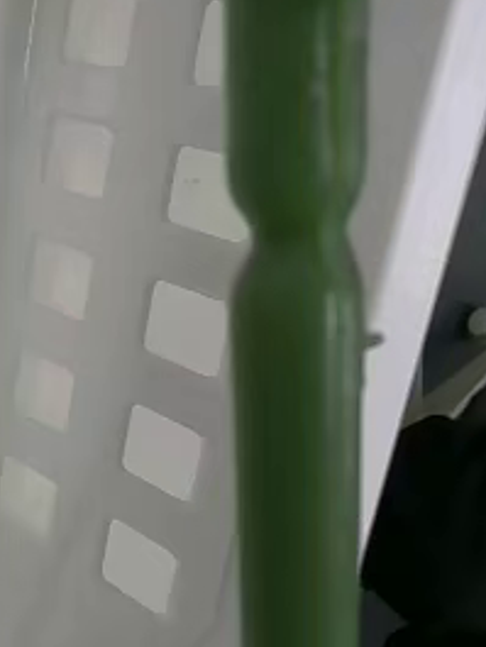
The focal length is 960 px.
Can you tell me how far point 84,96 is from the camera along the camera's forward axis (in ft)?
0.67

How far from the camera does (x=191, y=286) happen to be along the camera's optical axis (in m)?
0.18

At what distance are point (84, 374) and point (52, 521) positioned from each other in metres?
0.04

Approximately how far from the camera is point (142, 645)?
0.633 feet

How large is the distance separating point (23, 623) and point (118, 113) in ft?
0.38

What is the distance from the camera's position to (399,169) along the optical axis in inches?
6.14

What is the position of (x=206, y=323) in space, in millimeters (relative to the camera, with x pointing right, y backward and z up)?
(-7, -182, -1)

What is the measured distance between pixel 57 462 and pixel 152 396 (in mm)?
34

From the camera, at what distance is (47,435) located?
21.3cm

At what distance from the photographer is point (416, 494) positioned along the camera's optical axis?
0.99 m

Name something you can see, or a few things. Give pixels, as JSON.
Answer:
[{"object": "blurred green stem", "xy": [301, 521]}]

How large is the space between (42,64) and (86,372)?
64 millimetres

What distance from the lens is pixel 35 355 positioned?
8.49 inches

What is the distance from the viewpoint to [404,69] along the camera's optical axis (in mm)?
156

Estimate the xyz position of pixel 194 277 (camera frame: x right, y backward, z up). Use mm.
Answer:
(-9, -185, 8)
